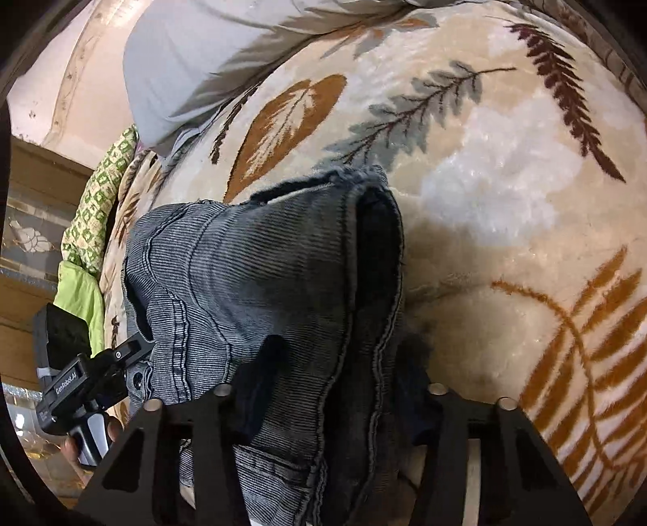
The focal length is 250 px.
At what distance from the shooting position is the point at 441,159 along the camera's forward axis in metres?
0.12

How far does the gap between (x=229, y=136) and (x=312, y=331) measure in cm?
28.3

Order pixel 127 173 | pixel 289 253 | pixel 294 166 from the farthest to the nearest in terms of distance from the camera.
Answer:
1. pixel 127 173
2. pixel 294 166
3. pixel 289 253

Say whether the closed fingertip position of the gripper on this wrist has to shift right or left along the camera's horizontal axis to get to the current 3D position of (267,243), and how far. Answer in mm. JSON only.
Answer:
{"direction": "left", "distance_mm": 23}

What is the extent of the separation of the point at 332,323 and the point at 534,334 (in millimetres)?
90

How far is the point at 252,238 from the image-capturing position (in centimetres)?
9.1

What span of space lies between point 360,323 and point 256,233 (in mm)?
53

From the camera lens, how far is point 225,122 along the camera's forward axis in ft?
0.93

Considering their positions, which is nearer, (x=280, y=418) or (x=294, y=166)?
(x=280, y=418)

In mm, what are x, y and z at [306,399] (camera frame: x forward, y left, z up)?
(95, 9, -51)

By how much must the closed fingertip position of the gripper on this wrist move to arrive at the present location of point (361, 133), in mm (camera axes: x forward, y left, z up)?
(30, -23, 141)

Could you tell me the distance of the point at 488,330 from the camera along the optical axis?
9.2 centimetres

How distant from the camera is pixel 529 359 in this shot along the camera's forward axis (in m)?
0.08

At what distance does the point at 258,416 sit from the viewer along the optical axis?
0.07 m

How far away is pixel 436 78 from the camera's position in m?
0.13

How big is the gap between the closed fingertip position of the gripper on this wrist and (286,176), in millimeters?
137

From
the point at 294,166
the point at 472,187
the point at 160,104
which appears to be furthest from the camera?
the point at 160,104

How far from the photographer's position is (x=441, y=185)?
121mm

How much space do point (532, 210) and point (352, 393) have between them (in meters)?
0.12

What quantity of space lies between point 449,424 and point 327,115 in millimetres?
225

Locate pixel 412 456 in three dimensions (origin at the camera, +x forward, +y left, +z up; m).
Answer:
(0.091, -0.040, -0.086)

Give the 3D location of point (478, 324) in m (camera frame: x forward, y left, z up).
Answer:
(0.095, -0.067, -0.021)

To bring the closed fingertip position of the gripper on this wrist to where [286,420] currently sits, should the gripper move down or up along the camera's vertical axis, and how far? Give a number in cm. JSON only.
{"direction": "down", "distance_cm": 2.5}

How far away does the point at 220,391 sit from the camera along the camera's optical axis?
7.5cm

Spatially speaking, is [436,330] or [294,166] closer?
[436,330]

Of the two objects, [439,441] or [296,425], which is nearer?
[439,441]

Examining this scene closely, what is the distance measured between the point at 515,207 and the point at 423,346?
0.08 meters
